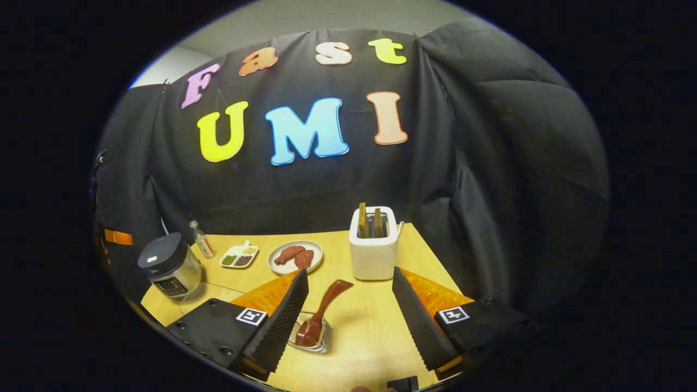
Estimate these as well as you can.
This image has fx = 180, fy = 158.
### Between the surface at (281, 262) and the surface at (246, 228), which is at greater depth?
The surface at (246, 228).

### How much further away from here is the surface at (421, 187) than the surface at (484, 164)? Round it.
26 centimeters.

### Which one is closer to the lens, the surface at (497, 232) or the surface at (264, 166), in this image?
The surface at (497, 232).

### Range to the surface at (205, 167)? Round it.
69 centimeters.

